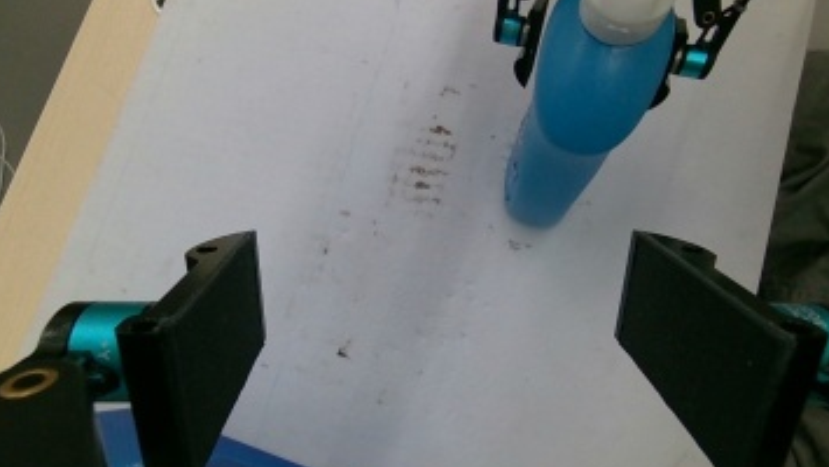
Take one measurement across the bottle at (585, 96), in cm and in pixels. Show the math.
True span: about 4.6 cm
Edge pixels: (535, 82), (643, 113)
Span in pixels = sqrt((643 - 535)^2 + (113 - 82)^2) = 112 px
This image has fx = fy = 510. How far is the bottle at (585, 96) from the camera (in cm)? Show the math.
Depth = focal length * true span / span in pixels = 510 * 4.6 / 112 = 20.9 cm
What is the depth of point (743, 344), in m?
0.074
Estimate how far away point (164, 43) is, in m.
0.429
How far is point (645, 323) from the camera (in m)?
0.101
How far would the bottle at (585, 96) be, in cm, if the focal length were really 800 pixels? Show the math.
Depth = focal length * true span / span in pixels = 800 * 4.6 / 112 = 32.9 cm
